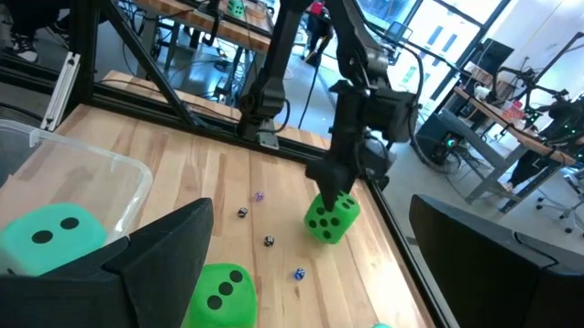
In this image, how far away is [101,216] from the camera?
0.44 metres

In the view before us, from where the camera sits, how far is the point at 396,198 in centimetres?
271.8

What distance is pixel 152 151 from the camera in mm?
596

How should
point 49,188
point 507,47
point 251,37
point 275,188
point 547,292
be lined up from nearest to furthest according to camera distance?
point 547,292
point 49,188
point 275,188
point 251,37
point 507,47

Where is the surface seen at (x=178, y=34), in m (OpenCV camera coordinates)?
(-1.063, -1.212, 2.768)

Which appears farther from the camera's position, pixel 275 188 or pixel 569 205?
pixel 569 205

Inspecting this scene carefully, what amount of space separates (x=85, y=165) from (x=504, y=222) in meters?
3.76

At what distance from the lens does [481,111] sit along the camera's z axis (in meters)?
3.42

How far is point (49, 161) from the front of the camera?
34.3 cm

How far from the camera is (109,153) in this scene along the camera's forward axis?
0.35 metres

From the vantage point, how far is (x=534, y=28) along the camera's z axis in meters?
3.79

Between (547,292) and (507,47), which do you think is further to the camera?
(507,47)

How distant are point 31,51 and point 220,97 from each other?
49.21 inches

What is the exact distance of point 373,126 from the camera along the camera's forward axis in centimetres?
46.1

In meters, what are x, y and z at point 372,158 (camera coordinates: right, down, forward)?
(0.132, -0.008, 0.491)

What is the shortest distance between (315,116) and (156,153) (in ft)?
9.36

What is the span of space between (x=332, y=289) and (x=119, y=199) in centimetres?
38.3

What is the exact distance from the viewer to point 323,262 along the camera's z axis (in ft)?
1.83

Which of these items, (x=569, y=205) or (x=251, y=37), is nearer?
(x=251, y=37)

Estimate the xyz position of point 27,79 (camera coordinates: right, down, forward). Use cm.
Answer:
(-52.3, -16.7, 58.1)

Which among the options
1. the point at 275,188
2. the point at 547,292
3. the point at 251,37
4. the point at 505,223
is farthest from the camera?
the point at 505,223

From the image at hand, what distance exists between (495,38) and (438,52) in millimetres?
798

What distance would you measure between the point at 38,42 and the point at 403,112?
2.66m
